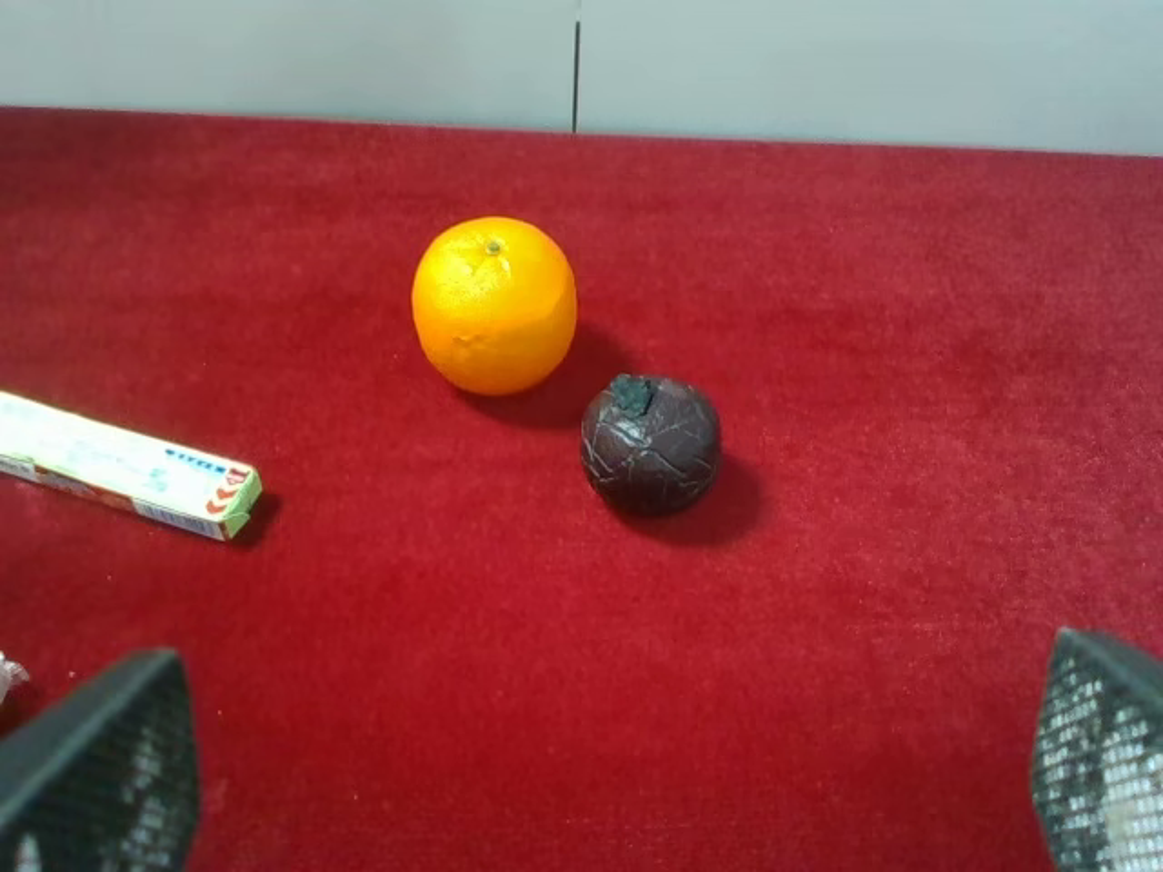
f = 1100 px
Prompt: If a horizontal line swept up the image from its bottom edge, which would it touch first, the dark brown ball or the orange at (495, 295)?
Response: the dark brown ball

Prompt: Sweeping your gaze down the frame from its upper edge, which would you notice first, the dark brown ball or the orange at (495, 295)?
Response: the orange

